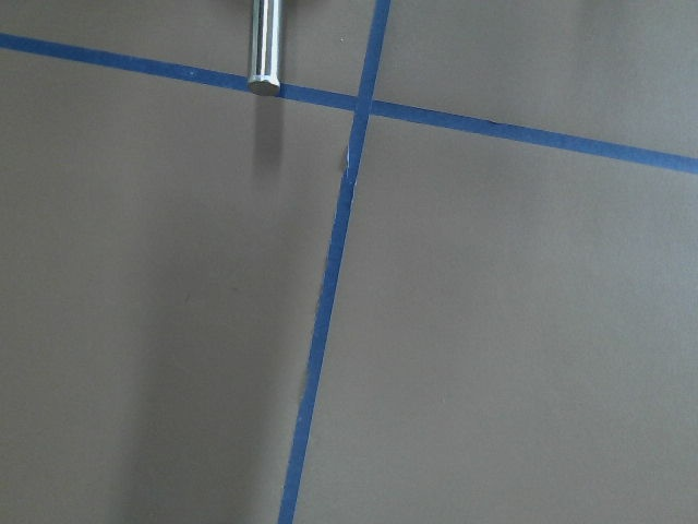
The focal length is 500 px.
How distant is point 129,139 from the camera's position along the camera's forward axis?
0.342m

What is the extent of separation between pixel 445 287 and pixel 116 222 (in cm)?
22.7

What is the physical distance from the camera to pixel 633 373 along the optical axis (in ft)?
1.109

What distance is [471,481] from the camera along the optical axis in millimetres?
337

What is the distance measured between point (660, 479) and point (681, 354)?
0.085 metres

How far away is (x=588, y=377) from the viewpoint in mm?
338

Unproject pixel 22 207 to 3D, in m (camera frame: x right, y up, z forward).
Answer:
(-0.222, 0.036, 0.341)

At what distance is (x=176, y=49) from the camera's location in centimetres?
34.3

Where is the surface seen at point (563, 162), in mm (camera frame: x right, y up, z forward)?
(144, 66, 341)

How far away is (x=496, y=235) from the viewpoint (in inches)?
13.38

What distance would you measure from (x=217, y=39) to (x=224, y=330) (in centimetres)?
19.7

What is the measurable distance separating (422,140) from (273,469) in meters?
0.243

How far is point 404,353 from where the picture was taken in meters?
0.339

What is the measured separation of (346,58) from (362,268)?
5.62 inches

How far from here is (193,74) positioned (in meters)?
0.342

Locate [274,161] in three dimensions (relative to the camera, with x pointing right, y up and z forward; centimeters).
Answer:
(-5.2, 6.7, 34.1)

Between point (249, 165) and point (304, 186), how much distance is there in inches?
1.58

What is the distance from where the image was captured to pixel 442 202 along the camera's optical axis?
0.340 meters
